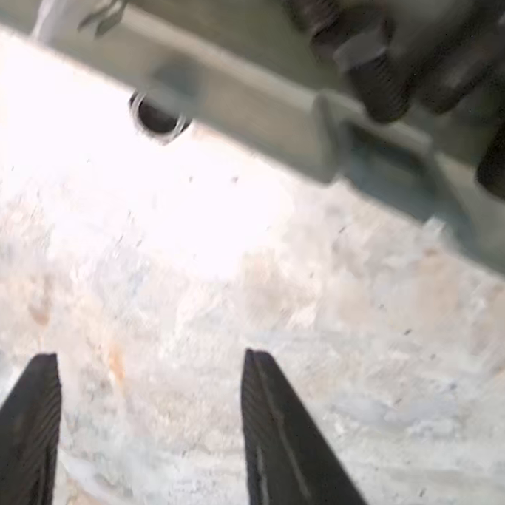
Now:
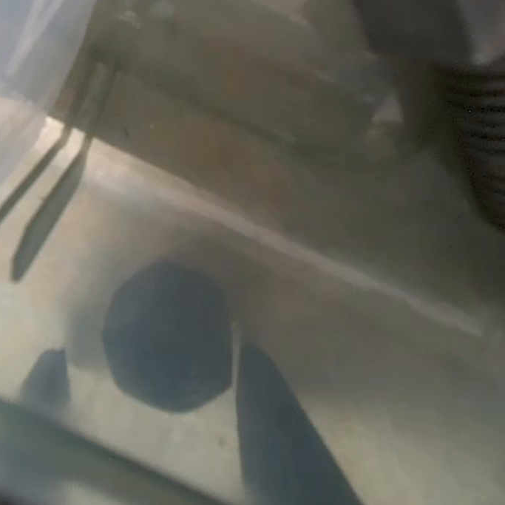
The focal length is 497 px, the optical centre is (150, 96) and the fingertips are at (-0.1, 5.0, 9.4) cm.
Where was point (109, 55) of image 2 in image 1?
out of view
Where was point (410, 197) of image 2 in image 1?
[272, 24]
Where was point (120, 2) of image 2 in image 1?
out of view
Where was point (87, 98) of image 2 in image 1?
out of view
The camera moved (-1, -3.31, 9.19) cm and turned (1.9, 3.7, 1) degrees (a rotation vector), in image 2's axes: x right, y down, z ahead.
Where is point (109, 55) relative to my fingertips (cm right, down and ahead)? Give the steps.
Same point in image 1: out of view, so can't triangulate
Depth by eye ≈ 7.9 cm
Right of the camera = (x - centre x) · depth / focal length = (109 - 150) · 7.9 / 497 = -0.7 cm
Down from the camera = (y - centre y) · depth / focal length = (55 - 96) · 7.9 / 497 = -0.7 cm
From the fingertips = (right, down, depth) - fingertips = (-0.7, -0.7, 7.9) - (-0.1, 5.0, 9.4) = (-0.6, -5.7, -1.5) cm
Between the fingers? no
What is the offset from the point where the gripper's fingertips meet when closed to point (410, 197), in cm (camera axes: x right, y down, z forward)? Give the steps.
Same point in image 1: (272, 24)
Lens distortion: small
Without the rotation = (272, 24) rotated by (-1.9, -3.7, -1) degrees = (237, 40)
Parallax in x = 237 - 410 = -173 px
Pixels from centre = 237 - 150 = 87 px
Depth = (focal length · move right - pixels from centre · move ahead) / parallax = (497 · (-1) - 87 · 9.19) / (-173) = (-497 - 799.53) / (-173) = -1296.53 / (-173) = 7.5 cm
Right of the camera = (x - centre x) · depth / focal length = (410 - 150) · 7.5 / 497 = 3.9 cm
Down from the camera = (y - centre y) · depth / focal length = (197 - 96) · 7.5 / 497 = 1.5 cm
From the fingertips = (right, down, depth) - fingertips = (3.9, 1.5, 7.5) - (-0.1, 5.0, 9.4) = (4.0, -3.5, -1.9) cm
Between the fingers? no
